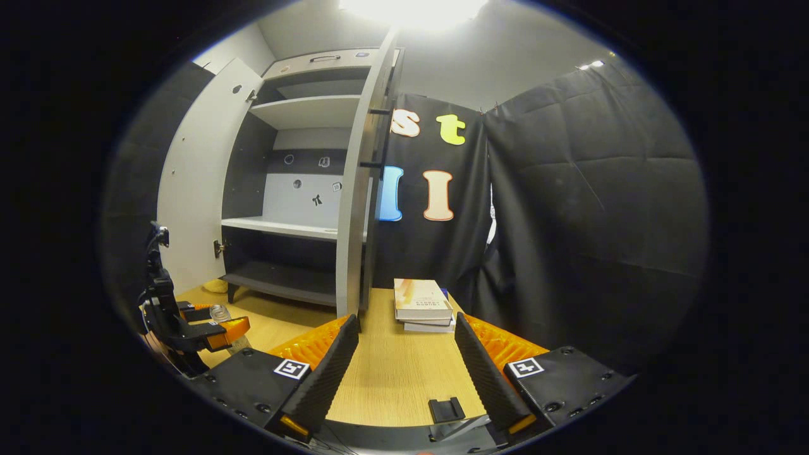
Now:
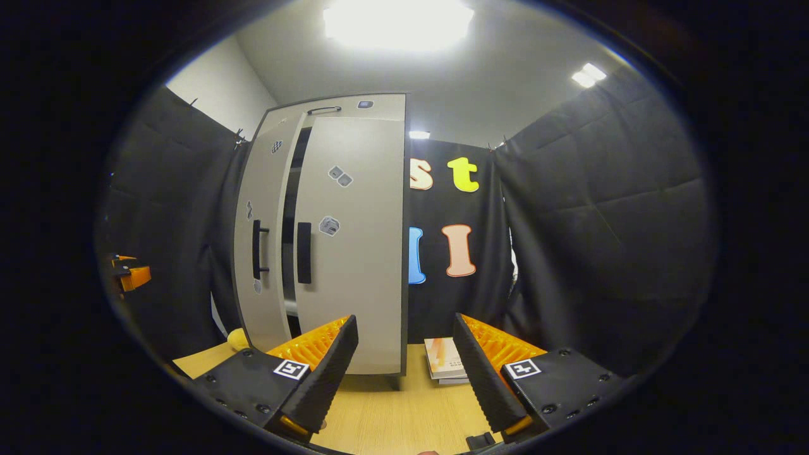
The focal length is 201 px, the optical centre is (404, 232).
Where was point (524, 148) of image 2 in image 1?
[513, 112]
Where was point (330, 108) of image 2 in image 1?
[330, 56]
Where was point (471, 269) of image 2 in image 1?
[449, 215]
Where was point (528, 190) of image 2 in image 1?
[512, 147]
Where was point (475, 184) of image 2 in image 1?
[461, 139]
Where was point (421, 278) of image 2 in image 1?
[397, 215]
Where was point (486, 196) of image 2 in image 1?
[472, 151]
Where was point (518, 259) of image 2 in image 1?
[497, 214]
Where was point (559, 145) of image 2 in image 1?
[547, 110]
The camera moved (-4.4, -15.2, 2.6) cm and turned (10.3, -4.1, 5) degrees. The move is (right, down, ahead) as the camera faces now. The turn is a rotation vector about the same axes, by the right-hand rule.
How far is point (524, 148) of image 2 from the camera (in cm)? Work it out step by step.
Same point in image 1: (513, 112)
Lens distortion: too large to triangulate
Depth by eye: about 89.3 cm
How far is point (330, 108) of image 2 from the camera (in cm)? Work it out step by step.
Same point in image 1: (330, 56)
Lens distortion: too large to triangulate
Depth by eye: about 49.5 cm
